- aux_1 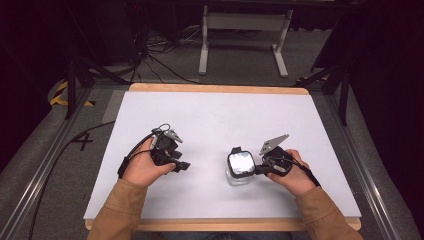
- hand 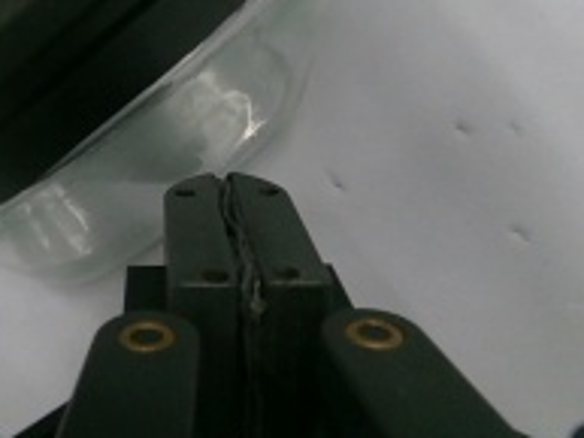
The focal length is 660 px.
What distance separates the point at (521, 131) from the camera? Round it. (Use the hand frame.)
0.14 metres.
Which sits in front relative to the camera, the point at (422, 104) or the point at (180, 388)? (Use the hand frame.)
The point at (180, 388).
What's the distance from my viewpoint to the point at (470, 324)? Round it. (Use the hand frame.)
0.13 metres.
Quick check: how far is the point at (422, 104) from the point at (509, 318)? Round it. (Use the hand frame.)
0.04 metres.
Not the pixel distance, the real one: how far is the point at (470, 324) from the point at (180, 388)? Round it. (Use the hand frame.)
0.08 metres.
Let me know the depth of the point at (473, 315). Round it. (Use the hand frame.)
0.13 metres.
